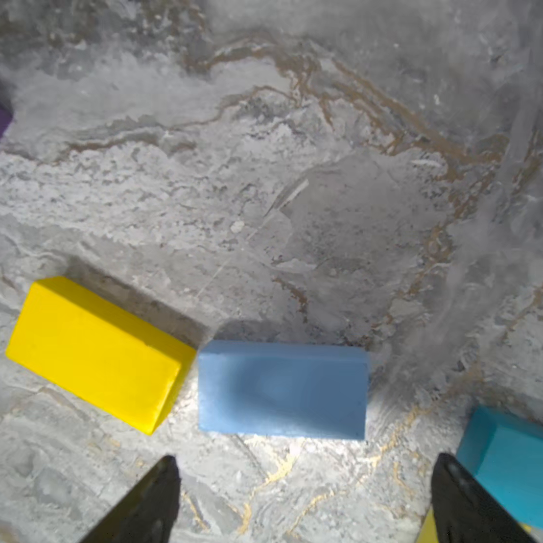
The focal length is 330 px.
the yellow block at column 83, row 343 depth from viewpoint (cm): 11.5
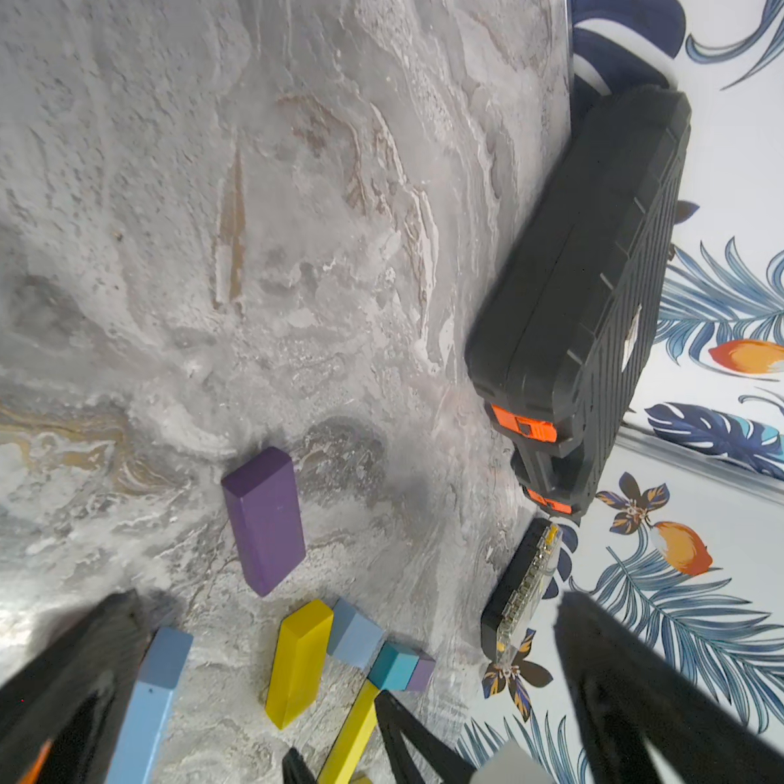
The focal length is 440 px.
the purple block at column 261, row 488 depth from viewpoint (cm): 18.2
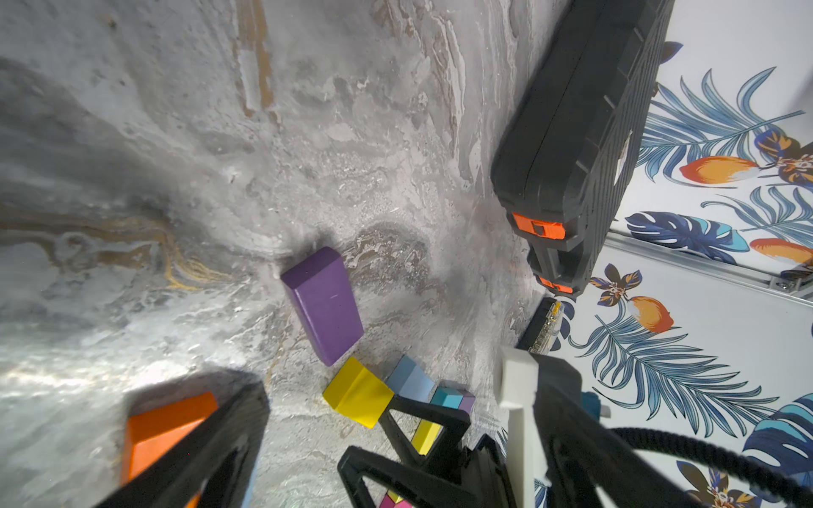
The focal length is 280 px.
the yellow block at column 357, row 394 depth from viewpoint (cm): 19.4
